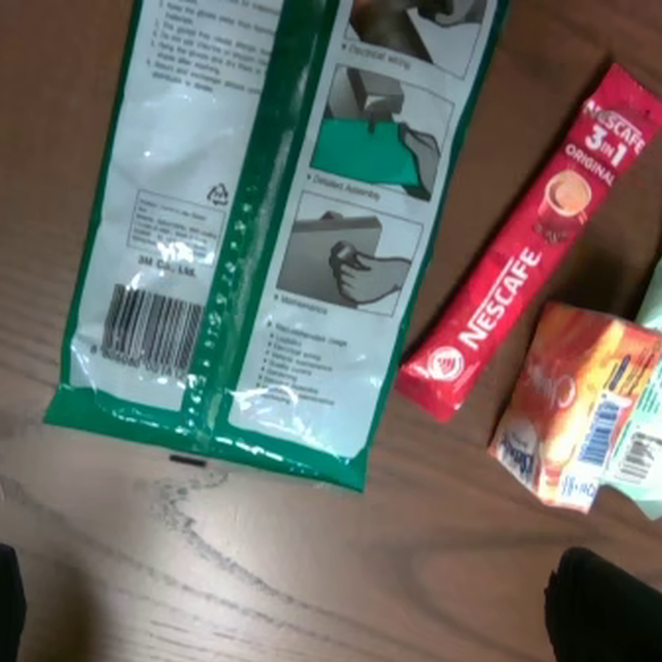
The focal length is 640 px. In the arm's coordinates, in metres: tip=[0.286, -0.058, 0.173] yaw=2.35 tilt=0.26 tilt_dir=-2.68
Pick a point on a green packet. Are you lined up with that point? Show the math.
Green packet: at (296, 101)
Spot straight below the gripper: (245, 352)
Offset right in the picture ≈ 0.019 m
Offset up in the picture ≈ 0.096 m
Picture right, in the arm's axes = (cos(yaw), sin(yaw)) = (cos(2.35), sin(2.35)) = (-0.703, 0.711)
Picture up, in the arm's axes = (-sin(yaw), cos(yaw)) = (-0.711, -0.703)
Move = offset right · picture right + offset up · picture up = 0.019 · (-0.703, 0.711) + 0.096 · (-0.711, -0.703) = (-0.082, -0.054) m
Target = tip + move = (0.286, -0.058) + (-0.082, -0.054) = (0.204, -0.112) m
Distance to move = √((-0.082)² + (-0.054)²) = 0.098 m
Lined up (within 0.02 m)? 0.098 ≥ 0.02, so no
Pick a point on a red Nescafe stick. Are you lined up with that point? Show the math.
Red Nescafe stick: at (623, 117)
Spot straight below the gripper: (245, 352)
Offset right in the picture ≈ 0.149 m
Offset up in the picture ≈ 0.094 m
Picture right, in the arm's axes = (cos(yaw), sin(yaw)) = (cos(2.35), sin(2.35)) = (-0.703, 0.711)
Picture up, in the arm's axes = (-sin(yaw), cos(yaw)) = (-0.711, -0.703)
Move = offset right · picture right + offset up · picture up = 0.149 · (-0.703, 0.711) + 0.094 · (-0.711, -0.703) = (-0.172, 0.040) m
Target = tip + move = (0.286, -0.058) + (-0.172, 0.040) = (0.114, -0.018) m
Distance to move = √((-0.172)² + 0.040²) = 0.177 m
Lined up (within 0.02 m)? 0.177 ≥ 0.02, so no
